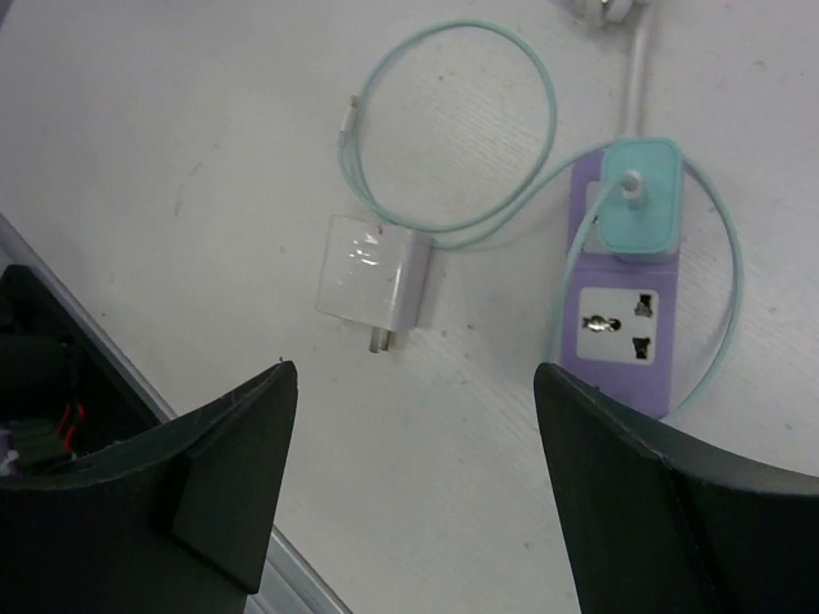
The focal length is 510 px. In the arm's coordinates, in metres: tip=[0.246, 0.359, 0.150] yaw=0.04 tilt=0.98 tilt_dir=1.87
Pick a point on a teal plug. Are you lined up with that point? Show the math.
Teal plug: pixel (637, 224)
Spot straight below the gripper: (506, 360)
Error right in the image ≈ 0.065 m
Error up in the image ≈ 0.054 m
Image right, in the arm's axes = (cos(yaw), sin(yaw)) = (cos(0.04), sin(0.04)) = (0.999, 0.040)
Image up, in the arm's axes = (-sin(yaw), cos(yaw)) = (-0.040, 0.999)
Move = error right × image right + error up × image up = 0.065 × (0.999, 0.040) + 0.054 × (-0.040, 0.999) = (0.063, 0.057) m
Goal = tip + move = (0.246, 0.359) + (0.063, 0.057) = (0.309, 0.416) m
Length of the move = √(0.063² + 0.057²) = 0.085 m
Lined up (within 0.02 m)? 0.085 ≥ 0.02, so no
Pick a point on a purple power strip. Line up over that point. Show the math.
Purple power strip: pixel (641, 386)
Spot straight below the gripper: (506, 360)
Error right in the image ≈ 0.067 m
Error up in the image ≈ -0.011 m
Image right, in the arm's axes = (cos(yaw), sin(yaw)) = (cos(0.04), sin(0.04)) = (0.999, 0.040)
Image up, in the arm's axes = (-sin(yaw), cos(yaw)) = (-0.040, 0.999)
Move = error right × image right + error up × image up = 0.067 × (0.999, 0.040) + (-0.011) × (-0.040, 0.999) = (0.067, -0.008) m
Goal = tip + move = (0.246, 0.359) + (0.067, -0.008) = (0.313, 0.351) m
Length of the move = √(0.067² + (-0.008)²) = 0.067 m
Lined up to begin with (within 0.02 m)? 0.067 ≥ 0.02, so no
